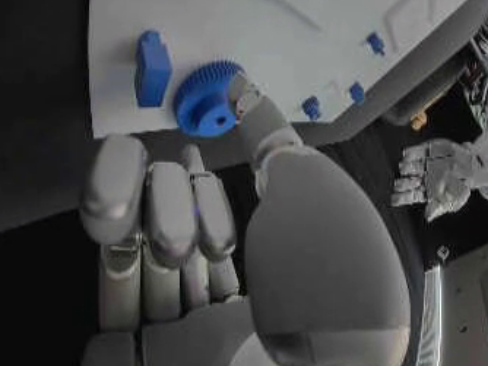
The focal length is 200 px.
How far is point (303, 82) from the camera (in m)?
0.193
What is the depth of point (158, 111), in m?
0.137
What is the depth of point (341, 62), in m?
0.185
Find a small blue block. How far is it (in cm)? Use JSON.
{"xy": [154, 71], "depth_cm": 7.4}
